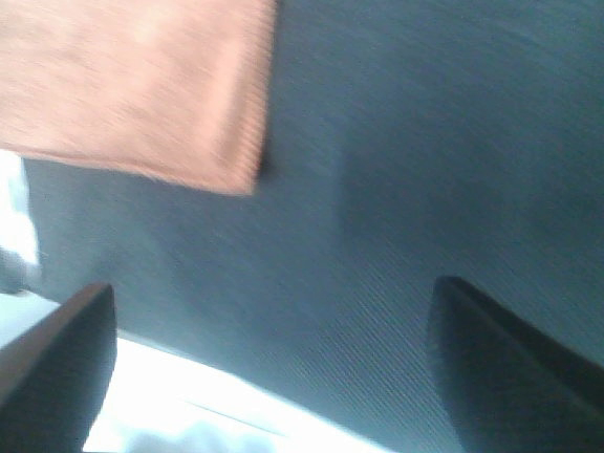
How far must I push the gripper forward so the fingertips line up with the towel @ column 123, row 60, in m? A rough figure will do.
0.13 m from the fingertips.
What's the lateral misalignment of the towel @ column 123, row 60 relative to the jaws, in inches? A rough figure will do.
About 2 in to the left, I think.
